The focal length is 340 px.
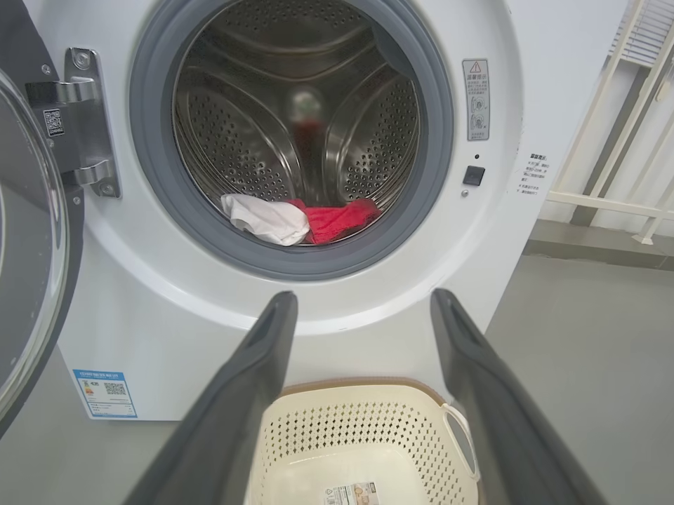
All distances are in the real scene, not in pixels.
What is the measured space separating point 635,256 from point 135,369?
1906 millimetres

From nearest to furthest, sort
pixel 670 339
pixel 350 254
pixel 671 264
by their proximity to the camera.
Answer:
1. pixel 350 254
2. pixel 670 339
3. pixel 671 264

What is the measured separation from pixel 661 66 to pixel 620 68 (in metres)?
0.130

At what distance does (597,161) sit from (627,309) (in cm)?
69.6

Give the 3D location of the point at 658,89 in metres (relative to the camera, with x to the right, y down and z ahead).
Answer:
(1.242, -0.638, 1.220)

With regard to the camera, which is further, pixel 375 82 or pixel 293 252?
pixel 375 82

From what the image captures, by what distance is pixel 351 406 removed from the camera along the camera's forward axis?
0.554 m

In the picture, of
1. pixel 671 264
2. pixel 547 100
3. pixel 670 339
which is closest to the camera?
pixel 547 100

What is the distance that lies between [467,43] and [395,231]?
0.218 m

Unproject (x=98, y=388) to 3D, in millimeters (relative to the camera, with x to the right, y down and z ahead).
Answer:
(-358, 206, 523)

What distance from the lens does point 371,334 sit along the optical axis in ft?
1.654

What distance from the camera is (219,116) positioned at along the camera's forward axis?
0.712 metres

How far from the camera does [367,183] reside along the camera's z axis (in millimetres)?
768

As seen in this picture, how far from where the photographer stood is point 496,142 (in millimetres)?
396

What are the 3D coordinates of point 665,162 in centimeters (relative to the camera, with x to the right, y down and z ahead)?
(142.8, -39.8, 136.7)

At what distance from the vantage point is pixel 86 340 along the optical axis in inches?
18.72

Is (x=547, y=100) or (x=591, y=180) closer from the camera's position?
(x=547, y=100)

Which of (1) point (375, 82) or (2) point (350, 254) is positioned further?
(1) point (375, 82)

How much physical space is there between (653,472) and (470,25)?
0.861 metres

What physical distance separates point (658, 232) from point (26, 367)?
7.298 feet

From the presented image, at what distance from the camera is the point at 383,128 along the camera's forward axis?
71.5 cm

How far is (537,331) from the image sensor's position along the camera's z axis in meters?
0.955

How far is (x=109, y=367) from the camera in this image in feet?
1.648
